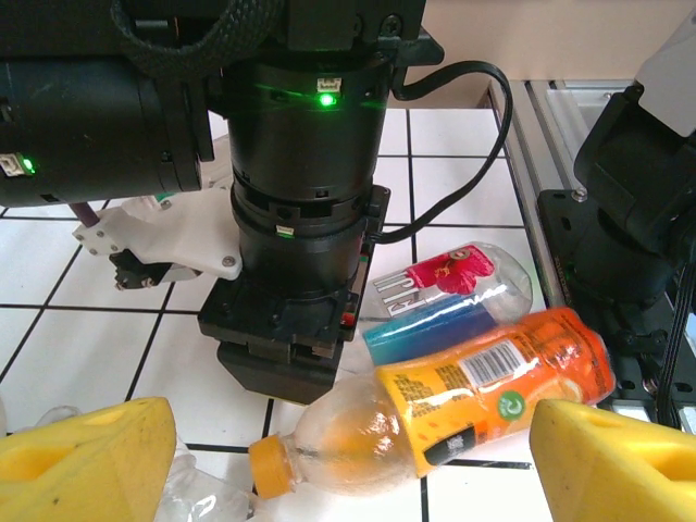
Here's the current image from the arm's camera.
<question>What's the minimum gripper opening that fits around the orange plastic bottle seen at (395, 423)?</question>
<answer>roughly 0.054 m</answer>
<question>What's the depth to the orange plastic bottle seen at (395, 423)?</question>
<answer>Close to 0.216 m.</answer>
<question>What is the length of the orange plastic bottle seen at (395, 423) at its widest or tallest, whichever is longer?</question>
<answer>Around 0.206 m, longest side.</answer>
